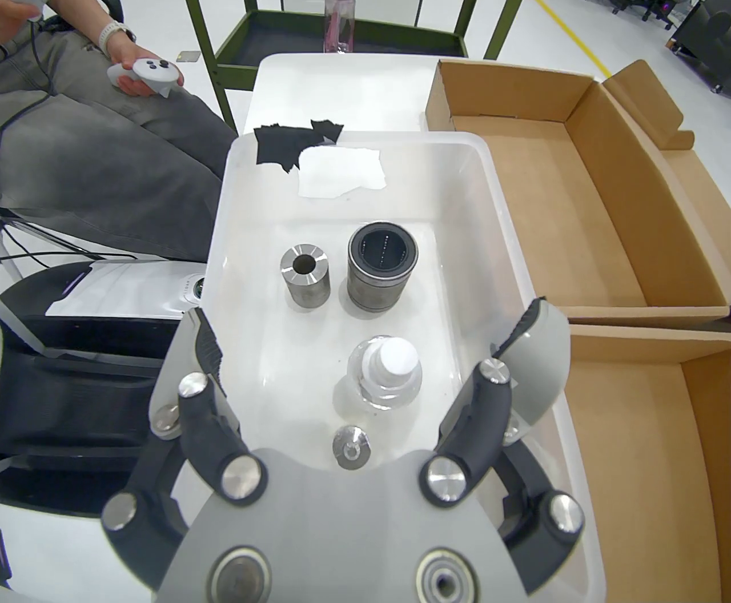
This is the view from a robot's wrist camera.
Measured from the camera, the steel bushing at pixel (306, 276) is 0.214 m away.
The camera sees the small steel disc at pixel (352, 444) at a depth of 0.166 m.
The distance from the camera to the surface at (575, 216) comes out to 0.304 m.
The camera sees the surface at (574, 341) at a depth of 0.191 m.
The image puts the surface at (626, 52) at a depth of 1.876 m.
